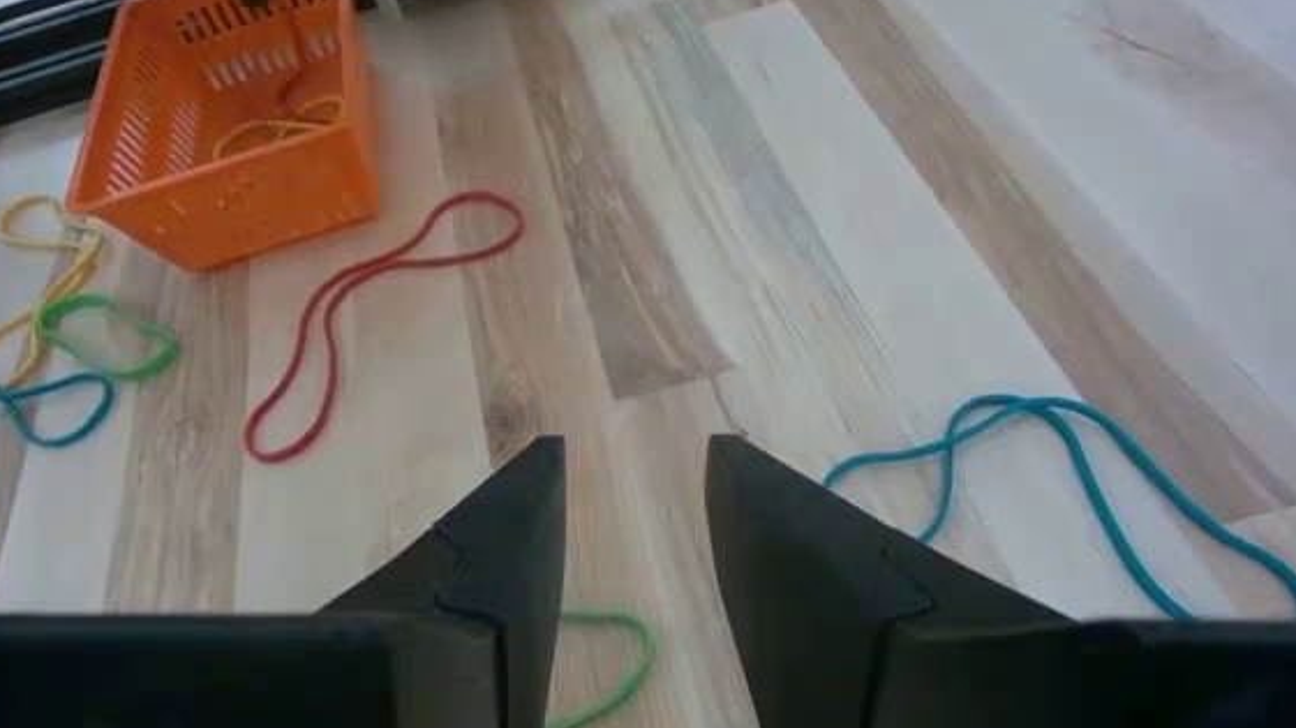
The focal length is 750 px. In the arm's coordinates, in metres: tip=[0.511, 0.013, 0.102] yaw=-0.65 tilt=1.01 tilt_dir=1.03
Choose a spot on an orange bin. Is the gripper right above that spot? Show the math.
Orange bin: pixel (206, 68)
Going straight down, the gripper lands at: (685, 656)
Offset right in the picture ≈ -0.214 m
Offset up in the picture ≈ 0.286 m
Picture right, in the arm's axes = (cos(yaw), sin(yaw)) = (cos(-0.65), sin(-0.65)) = (0.796, -0.605)
Picture up, in the arm's axes = (-sin(yaw), cos(yaw)) = (0.605, 0.796)
Move = offset right × picture right + offset up × picture up = -0.214 × (0.796, -0.605) + 0.286 × (0.605, 0.796) = (0.003, 0.357) m
Goal = tip + move = (0.511, 0.013) + (0.003, 0.357) = (0.514, 0.370) m
Length of the move = √(0.003² + 0.357²) = 0.357 m
Lined up (within 0.02 m)? 0.357 ≥ 0.02, so no
